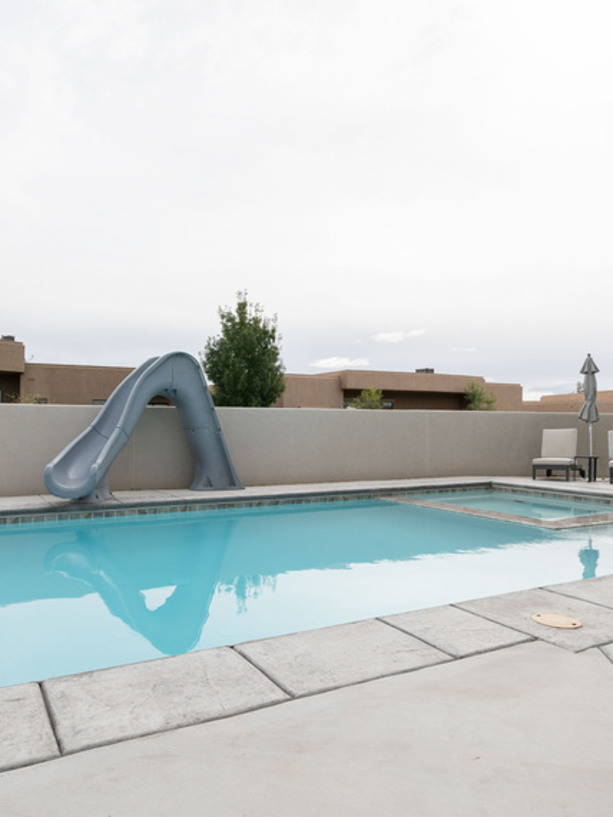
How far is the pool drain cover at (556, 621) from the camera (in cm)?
319.8
